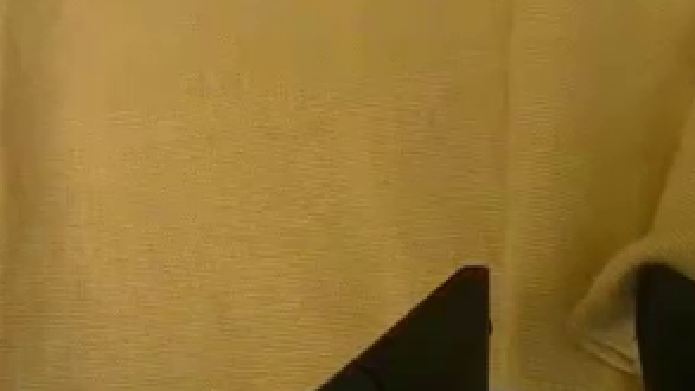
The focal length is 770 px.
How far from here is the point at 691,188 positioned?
11.7 cm

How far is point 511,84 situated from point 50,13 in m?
0.100

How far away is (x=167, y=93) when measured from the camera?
15.9 centimetres

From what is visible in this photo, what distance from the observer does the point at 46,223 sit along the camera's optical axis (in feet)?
0.536

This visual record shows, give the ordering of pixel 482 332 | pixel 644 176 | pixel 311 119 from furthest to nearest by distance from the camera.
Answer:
1. pixel 311 119
2. pixel 644 176
3. pixel 482 332

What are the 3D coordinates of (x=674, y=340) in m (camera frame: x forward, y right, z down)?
(0.084, 0.037, 0.017)

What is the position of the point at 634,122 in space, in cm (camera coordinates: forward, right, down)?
(12.5, 4.9, -1.2)

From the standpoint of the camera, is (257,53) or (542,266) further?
(257,53)

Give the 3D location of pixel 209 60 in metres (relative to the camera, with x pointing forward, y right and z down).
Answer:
(0.157, -0.026, -0.027)

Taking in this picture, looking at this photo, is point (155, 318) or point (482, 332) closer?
point (482, 332)

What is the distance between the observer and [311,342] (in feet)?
0.470

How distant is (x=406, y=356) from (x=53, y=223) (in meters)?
0.108

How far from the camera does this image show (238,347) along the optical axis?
0.148 metres

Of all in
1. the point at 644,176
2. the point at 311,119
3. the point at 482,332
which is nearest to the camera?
the point at 482,332

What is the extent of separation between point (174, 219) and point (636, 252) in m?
0.087

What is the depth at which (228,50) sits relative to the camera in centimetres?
15.6

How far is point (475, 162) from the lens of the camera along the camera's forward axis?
13.6cm

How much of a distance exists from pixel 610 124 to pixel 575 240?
21mm

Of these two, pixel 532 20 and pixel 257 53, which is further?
pixel 257 53

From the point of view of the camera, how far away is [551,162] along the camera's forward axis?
0.127m

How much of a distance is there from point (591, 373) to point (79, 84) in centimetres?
11.5

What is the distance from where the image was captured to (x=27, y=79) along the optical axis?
6.73 inches
